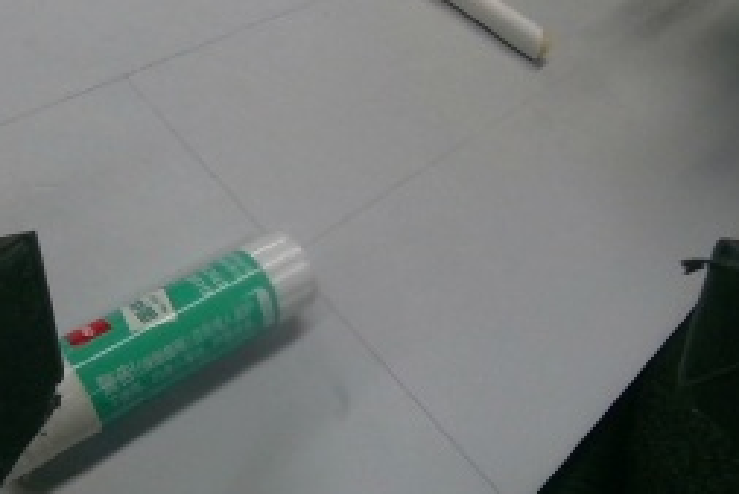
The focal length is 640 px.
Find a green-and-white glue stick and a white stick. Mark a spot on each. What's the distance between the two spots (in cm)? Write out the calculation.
Green-and-white glue stick: pixel (138, 349), depth ~ 15.9 cm
White stick: pixel (480, 4), depth ~ 28.7 cm
Gap in the image plane ~ 19.0 cm
Depth gap = 28.7 - 15.9 = 12.8 cm
Straight-line distance = sqrt(gap in the image plane**2 + depth gap**2) = sqrt(19.0**2 + 12.8**2) = 22.9 cm
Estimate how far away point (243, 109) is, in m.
0.235
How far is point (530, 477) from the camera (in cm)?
19.6
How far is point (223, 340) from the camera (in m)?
0.172
